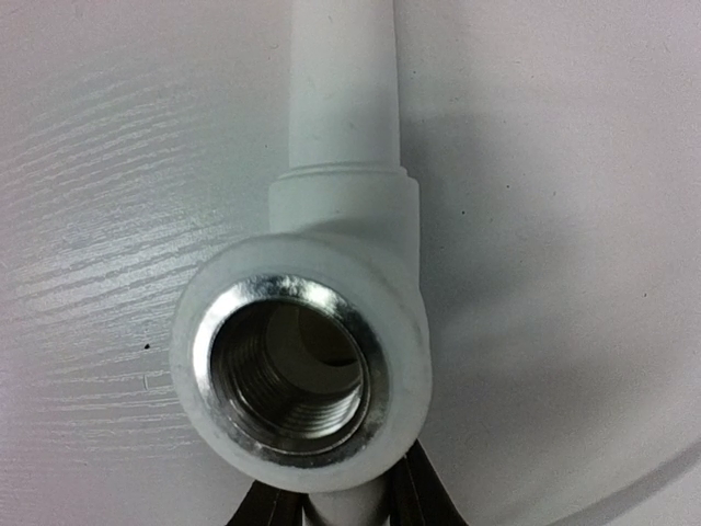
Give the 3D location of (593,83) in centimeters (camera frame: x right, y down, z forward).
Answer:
(9.8, -7.0, 11.3)

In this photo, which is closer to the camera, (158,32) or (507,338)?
(158,32)

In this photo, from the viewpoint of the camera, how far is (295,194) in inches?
2.85

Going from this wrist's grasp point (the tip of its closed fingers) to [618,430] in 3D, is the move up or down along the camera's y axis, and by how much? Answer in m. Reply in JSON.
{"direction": "down", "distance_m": 0.026}

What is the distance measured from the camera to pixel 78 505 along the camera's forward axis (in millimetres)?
92

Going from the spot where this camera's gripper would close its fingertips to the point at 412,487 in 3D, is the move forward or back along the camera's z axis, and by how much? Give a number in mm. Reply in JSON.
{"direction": "back", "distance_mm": 25}

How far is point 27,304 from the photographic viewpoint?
0.281ft

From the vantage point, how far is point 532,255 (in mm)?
112

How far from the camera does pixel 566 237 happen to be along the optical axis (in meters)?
0.115

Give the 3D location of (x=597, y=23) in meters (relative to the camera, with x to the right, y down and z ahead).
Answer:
(0.109, -0.102, 0.112)

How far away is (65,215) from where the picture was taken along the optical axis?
0.086 m

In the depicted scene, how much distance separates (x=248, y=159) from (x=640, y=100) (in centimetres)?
16.3

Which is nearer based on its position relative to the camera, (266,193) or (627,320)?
(266,193)

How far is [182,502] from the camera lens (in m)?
0.099

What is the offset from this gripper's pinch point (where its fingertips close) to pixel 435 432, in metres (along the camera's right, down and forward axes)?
(0.028, 0.003, 0.018)

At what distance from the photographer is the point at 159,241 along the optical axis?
0.092m

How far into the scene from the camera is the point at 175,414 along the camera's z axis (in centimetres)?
9.7

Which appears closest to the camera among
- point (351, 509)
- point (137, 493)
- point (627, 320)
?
point (351, 509)

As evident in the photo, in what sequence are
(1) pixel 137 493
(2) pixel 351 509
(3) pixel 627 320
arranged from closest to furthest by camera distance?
(2) pixel 351 509 < (1) pixel 137 493 < (3) pixel 627 320

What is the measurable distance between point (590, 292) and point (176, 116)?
0.148 m

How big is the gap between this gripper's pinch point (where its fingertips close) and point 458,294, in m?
0.055

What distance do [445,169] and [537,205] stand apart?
1.40 inches

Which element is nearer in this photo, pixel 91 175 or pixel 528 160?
pixel 91 175

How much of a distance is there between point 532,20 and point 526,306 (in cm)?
10.4

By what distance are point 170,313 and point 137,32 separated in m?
0.083

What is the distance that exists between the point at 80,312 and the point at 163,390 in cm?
3.3

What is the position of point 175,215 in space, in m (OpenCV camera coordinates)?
(-0.044, -0.013, 0.093)
